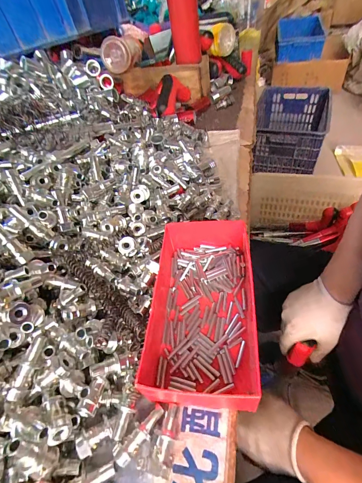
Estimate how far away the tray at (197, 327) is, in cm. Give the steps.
Opposite edges: (200, 221), (199, 407)
Actual span ≈ 20.9 cm
Span in pixels = √((200 − 199)² + (407 − 221)²) = 186 px
Focal length ≈ 260 px
Distance = focal length × actual span / span in pixels = 260 × 20.9 / 186 = 29.2 cm
